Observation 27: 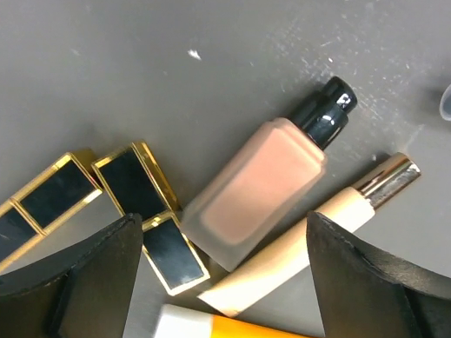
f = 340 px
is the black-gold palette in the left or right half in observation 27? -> left
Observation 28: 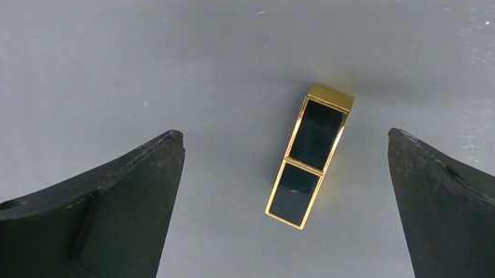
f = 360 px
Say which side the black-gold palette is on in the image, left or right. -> right
